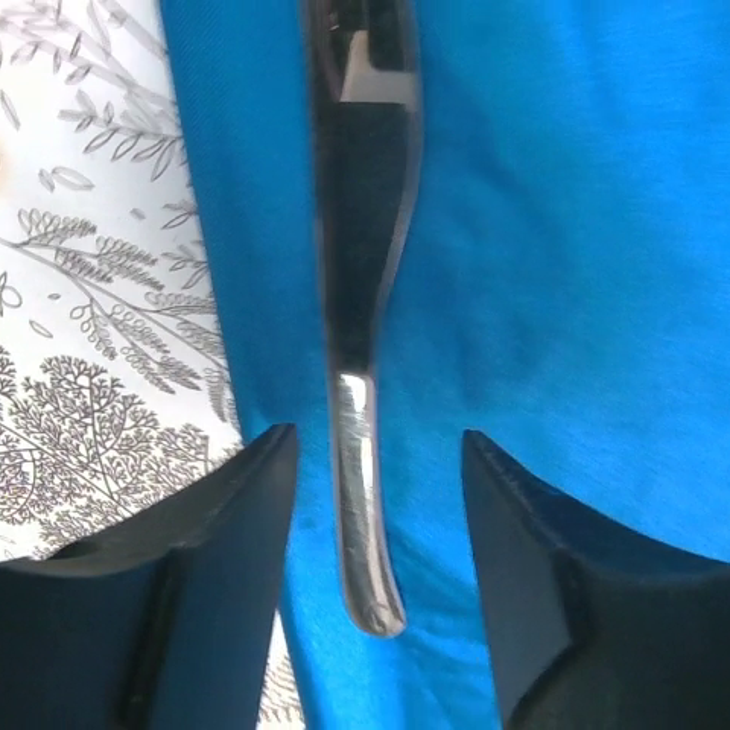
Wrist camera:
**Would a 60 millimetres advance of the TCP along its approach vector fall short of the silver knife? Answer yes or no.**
No

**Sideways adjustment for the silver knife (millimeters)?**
3 millimetres to the left

